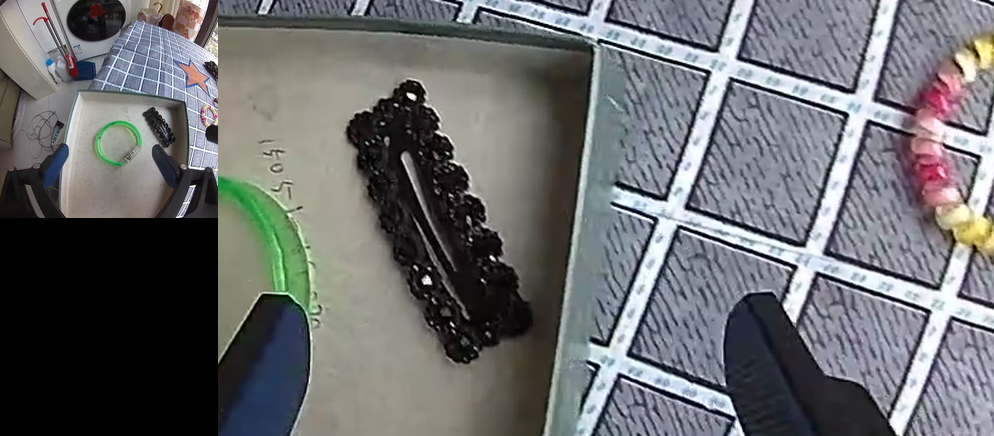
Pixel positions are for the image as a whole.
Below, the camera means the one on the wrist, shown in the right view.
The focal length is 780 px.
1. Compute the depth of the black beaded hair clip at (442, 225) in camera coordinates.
214 millimetres
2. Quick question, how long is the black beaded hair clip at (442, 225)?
80 millimetres
